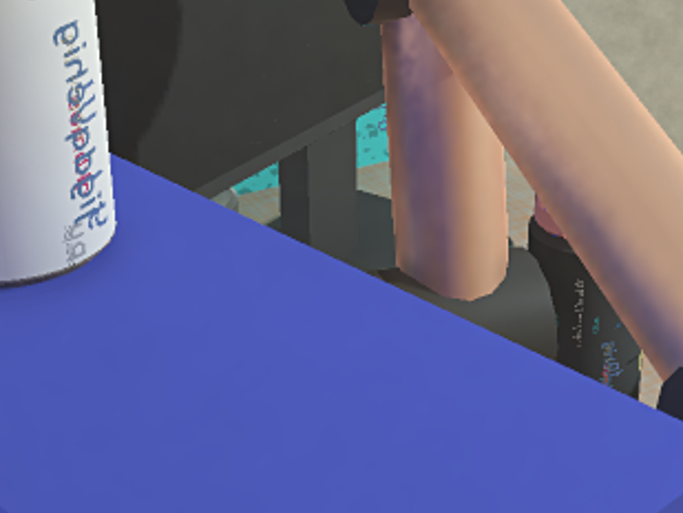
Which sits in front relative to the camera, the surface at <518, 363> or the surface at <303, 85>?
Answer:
The surface at <518, 363>
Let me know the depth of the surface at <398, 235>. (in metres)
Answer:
0.770 m
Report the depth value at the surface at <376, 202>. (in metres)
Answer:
1.147 m
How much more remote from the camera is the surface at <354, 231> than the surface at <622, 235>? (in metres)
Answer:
0.495 m
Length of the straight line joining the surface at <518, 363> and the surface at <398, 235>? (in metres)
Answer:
0.312 m
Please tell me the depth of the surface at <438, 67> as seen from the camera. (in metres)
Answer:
0.727 m
